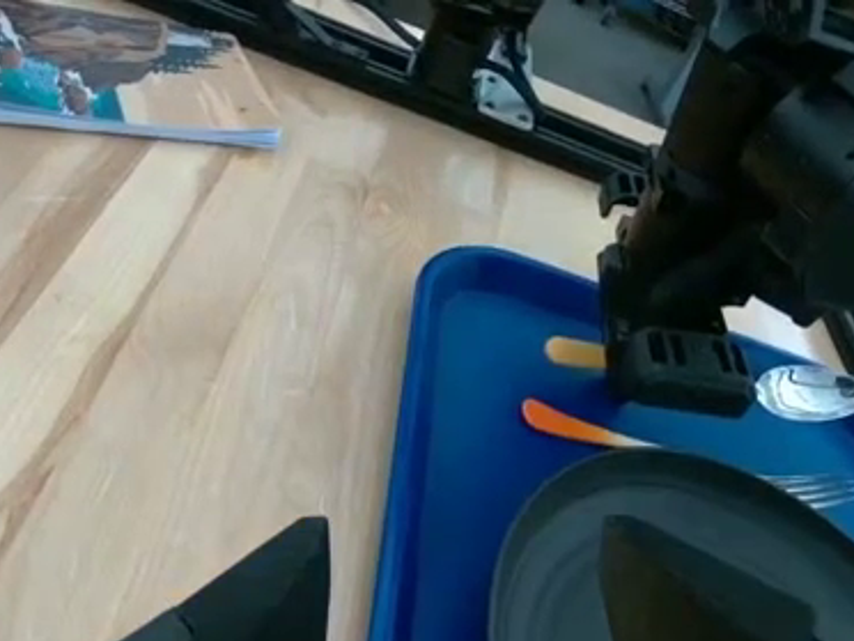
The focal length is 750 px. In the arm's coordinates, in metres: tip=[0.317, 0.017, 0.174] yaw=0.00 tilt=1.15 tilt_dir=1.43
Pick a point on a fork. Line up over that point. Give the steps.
Fork: at (575, 426)
Where the gripper would land: below the picture
Error right in the picture: about 0.151 m
Error up in the picture: about 0.222 m
Picture right, in the arm's axes = (cos(yaw), sin(yaw)) = (cos(0.00), sin(0.00)) = (1.000, 0.000)
Picture up, in the arm's axes = (-sin(yaw), cos(yaw)) = (0.000, 1.000)
Move = error right * picture right + error up * picture up = 0.151 * (1.000, 0.000) + 0.222 * (0.000, 1.000) = (0.151, 0.222) m
Goal = tip + move = (0.317, 0.017) + (0.151, 0.222) = (0.468, 0.239) m
Length of the move = sqrt(0.151^2 + 0.222^2) = 0.268 m
Lined up before moving (within 0.02 m)? 0.268 >= 0.02, so no
